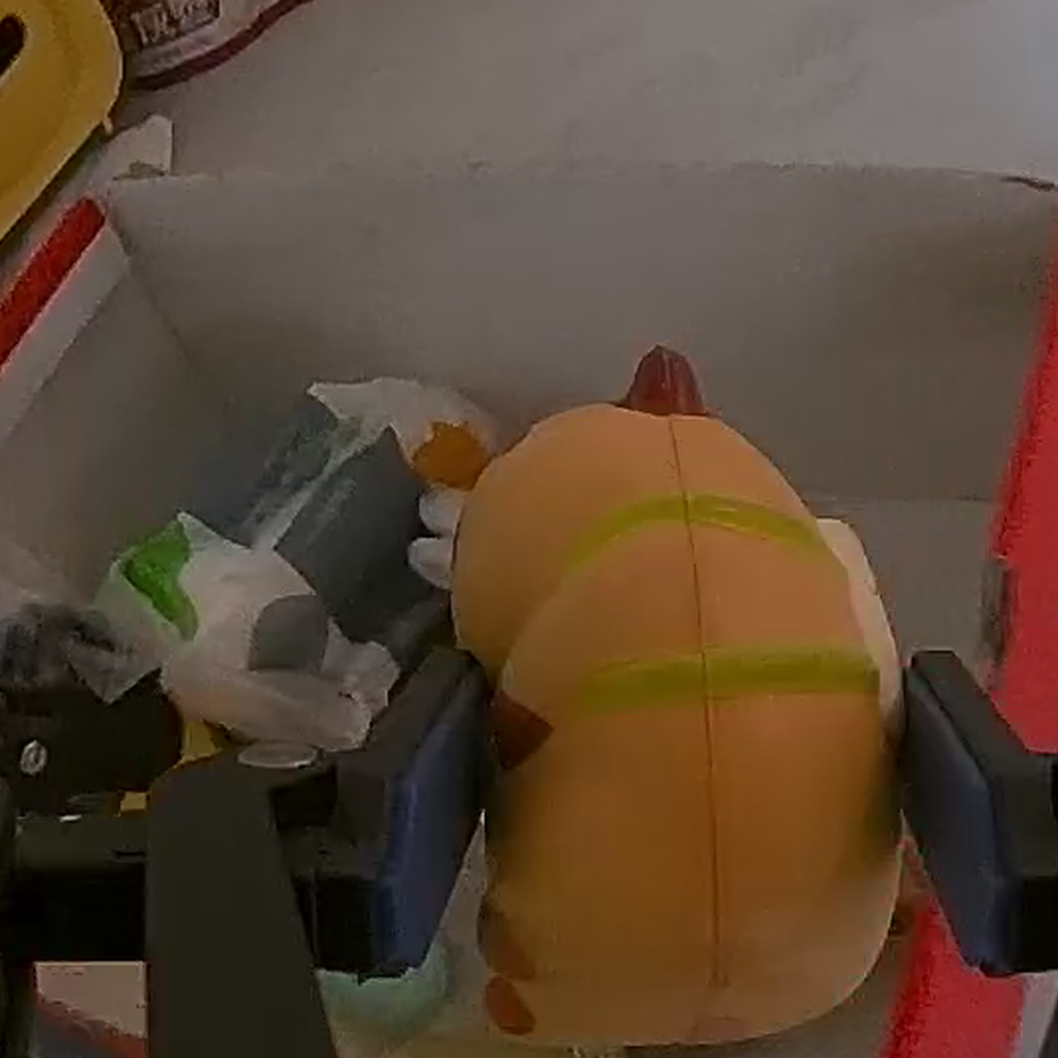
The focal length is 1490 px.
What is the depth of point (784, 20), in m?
0.55
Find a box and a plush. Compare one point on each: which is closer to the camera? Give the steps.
Box: pixel (908, 339), depth: about 34.1 cm
Plush: pixel (689, 811), depth: about 11.7 cm
Compare the depths: 11.7 < 34.1
Closer: plush
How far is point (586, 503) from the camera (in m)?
0.14
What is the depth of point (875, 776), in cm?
12.2
